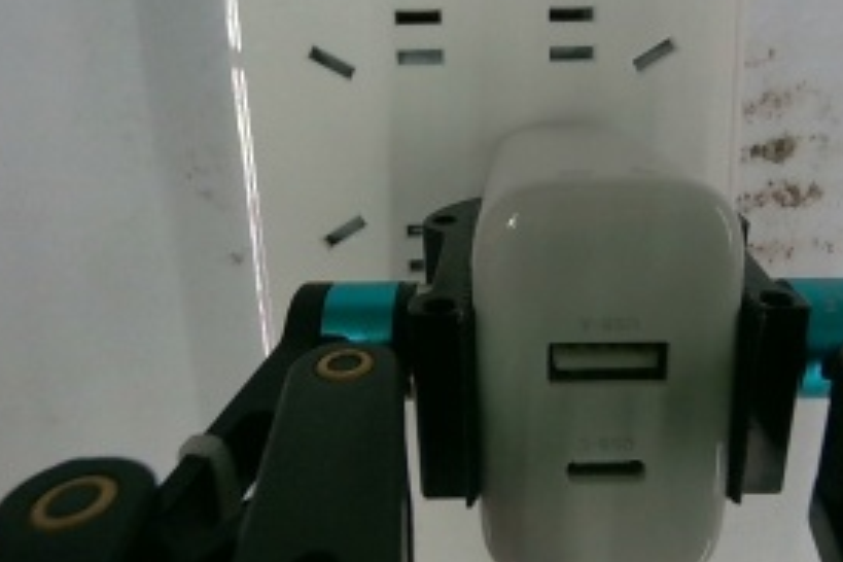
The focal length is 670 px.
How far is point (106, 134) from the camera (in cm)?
13.5
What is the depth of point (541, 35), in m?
0.112
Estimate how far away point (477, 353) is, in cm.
8.0
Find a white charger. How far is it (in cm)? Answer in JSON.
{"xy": [606, 242], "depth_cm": 7.3}
